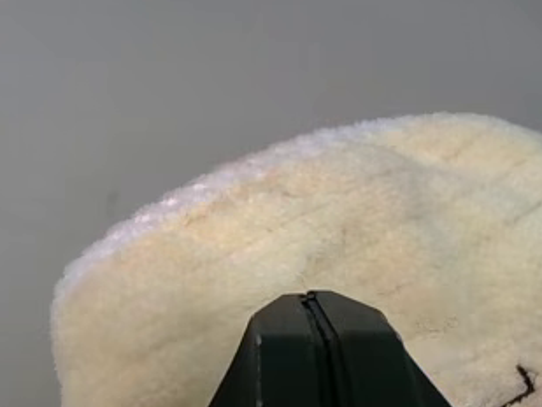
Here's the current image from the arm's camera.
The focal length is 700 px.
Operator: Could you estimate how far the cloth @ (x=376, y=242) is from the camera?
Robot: 5.6 in
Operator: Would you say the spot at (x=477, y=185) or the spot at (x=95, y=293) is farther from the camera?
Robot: the spot at (x=477, y=185)
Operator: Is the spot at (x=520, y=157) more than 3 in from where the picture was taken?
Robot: yes
